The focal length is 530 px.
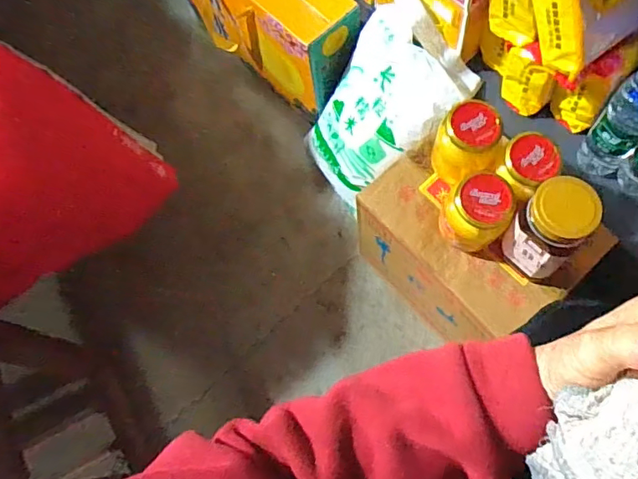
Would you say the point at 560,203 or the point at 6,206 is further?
the point at 6,206

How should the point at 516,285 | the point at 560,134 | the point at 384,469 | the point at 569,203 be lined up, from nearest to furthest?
the point at 384,469 < the point at 569,203 < the point at 516,285 < the point at 560,134

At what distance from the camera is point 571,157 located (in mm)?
780

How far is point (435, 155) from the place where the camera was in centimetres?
70.3

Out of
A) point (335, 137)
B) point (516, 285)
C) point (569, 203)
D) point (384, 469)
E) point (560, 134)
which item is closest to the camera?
point (384, 469)

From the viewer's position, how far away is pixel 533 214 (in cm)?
56.0

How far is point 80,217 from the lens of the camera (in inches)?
38.81

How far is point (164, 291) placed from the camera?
40.63 inches

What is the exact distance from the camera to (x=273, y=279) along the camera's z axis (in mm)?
1049

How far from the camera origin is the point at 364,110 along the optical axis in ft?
2.840

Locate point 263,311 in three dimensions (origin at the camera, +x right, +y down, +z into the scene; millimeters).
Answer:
(-98, 137, 1040)

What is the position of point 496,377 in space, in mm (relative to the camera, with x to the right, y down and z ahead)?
(103, 79, 292)

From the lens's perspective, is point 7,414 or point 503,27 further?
point 7,414

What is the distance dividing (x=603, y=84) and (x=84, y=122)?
77.4 centimetres

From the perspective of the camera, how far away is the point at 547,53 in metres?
0.660

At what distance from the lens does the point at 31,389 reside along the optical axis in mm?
875

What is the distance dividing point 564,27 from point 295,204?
62.2 cm

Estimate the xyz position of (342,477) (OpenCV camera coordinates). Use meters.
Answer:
(0.016, 0.136, 0.304)

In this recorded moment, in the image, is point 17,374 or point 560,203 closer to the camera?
point 560,203

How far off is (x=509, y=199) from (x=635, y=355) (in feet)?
1.345

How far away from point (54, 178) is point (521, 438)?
2.669ft

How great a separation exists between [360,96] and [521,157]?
34.0 centimetres

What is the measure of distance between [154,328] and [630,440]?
90.1cm
